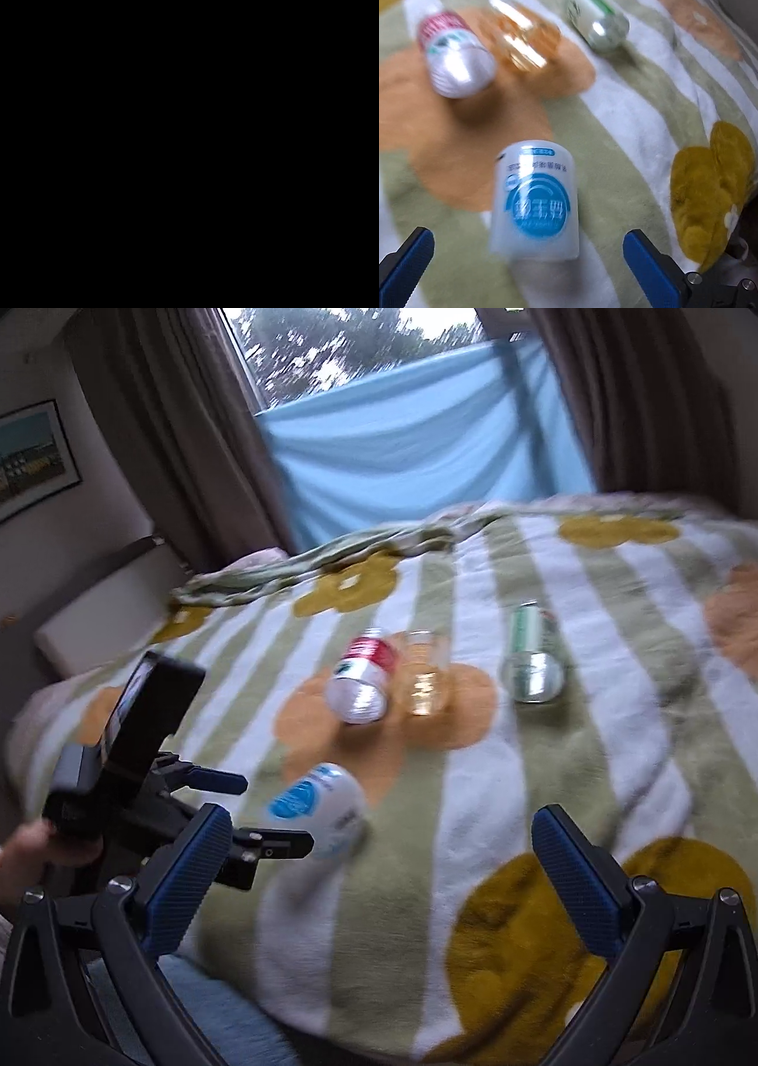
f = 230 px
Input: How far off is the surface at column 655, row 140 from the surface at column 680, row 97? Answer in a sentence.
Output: They're about 9.5 centimetres apart.
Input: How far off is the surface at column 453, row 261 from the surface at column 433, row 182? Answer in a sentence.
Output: They're about 6.8 centimetres apart.
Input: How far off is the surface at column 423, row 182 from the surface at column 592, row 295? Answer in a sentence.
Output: They're about 16.9 centimetres apart.
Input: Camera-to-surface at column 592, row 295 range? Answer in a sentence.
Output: The depth is 15.5 centimetres.
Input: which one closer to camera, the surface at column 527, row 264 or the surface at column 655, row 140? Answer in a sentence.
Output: The surface at column 527, row 264 is nearer.
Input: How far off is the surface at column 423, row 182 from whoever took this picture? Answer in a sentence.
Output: The camera is 15.9 centimetres from the surface at column 423, row 182.
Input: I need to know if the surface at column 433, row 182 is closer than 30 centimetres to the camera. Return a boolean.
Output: True
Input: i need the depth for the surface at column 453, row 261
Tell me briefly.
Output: 13.8 centimetres or so.
